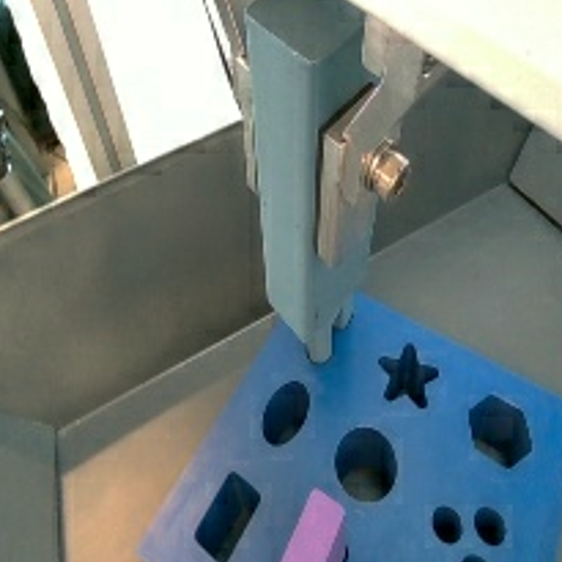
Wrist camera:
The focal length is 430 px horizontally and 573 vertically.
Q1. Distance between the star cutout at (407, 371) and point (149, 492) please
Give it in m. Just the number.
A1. 0.230

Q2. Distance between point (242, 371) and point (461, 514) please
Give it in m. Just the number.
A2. 0.214

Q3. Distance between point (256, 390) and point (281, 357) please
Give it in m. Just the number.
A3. 0.030

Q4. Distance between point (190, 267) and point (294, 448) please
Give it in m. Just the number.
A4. 0.165

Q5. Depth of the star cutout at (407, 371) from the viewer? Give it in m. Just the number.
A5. 0.359

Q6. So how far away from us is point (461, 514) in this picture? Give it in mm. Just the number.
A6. 272

